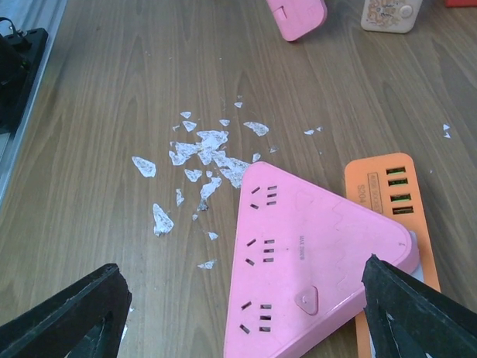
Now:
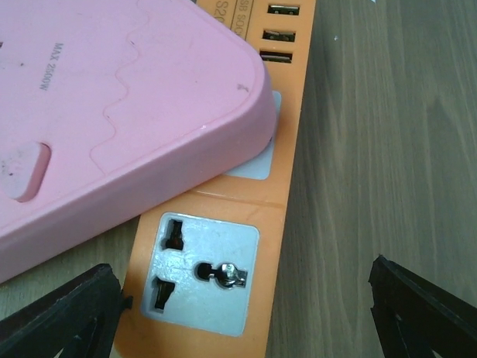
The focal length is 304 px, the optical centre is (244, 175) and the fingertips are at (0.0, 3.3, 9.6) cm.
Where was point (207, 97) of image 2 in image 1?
[385, 251]
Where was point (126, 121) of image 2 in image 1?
[349, 268]
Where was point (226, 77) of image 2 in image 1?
[391, 240]
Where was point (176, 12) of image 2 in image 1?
[354, 211]
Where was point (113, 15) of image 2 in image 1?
[322, 217]
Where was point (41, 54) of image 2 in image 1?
[294, 242]
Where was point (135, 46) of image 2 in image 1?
[339, 231]
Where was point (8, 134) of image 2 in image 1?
[295, 283]
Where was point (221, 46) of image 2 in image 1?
[383, 225]
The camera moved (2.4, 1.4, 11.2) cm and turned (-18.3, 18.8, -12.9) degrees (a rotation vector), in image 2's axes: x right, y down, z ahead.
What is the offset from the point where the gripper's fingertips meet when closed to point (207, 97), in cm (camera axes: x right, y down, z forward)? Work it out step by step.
Match in image 1: (385, 251)
Lens distortion: small
Without the rotation = (385, 251) rotated by (18.3, -18.8, 12.9) degrees = (266, 166)
Disparity in y = 166 - 97 = 69 px
Pixels from centre = 166 - 175 = -9 px
Depth = (focal length * move down - pixels from centre * move ahead) / disparity = (304 * 1.4 - (-9) * 11.2) / 69 = (425.6 - (-100.8)) / 69 = 526.4 / 69 = 7.6 cm
Right of the camera = (x - centre x) * depth / focal length = (207 - 244) * 7.6 / 304 = -0.9 cm
Down from the camera = (y - centre y) * depth / focal length = (97 - 175) * 7.6 / 304 = -1.9 cm
From the fingertips = (right, down, depth) - fingertips = (-0.9, -1.9, 7.6) - (0.0, 3.3, 9.6) = (-0.9, -5.2, -2.0) cm
Between the fingers? no
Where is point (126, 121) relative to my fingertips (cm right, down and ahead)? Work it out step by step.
Match in image 1: (349, 268)
Lens distortion: small
Without the rotation = (349, 268) rotated by (18.3, -18.8, 12.9) degrees = (232, 174)
Disparity in x = 232 - 126 = 106 px
Pixels from centre = 232 - 244 = -12 px
Depth = (focal length * move right - pixels from centre * move ahead) / disparity = (304 * 2.4 - (-12) * 11.2) / 106 = (729.6 - (-134.4)) / 106 = 864 / 106 = 8.2 cm
Right of the camera = (x - centre x) * depth / focal length = (126 - 244) * 8.2 / 304 = -3.2 cm
Down from the camera = (y - centre y) * depth / focal length = (121 - 175) * 8.2 / 304 = -1.5 cm
From the fingertips = (right, down, depth) - fingertips = (-3.2, -1.5, 8.2) - (0.0, 3.3, 9.6) = (-3.2, -4.8, -1.4) cm
Between the fingers? no
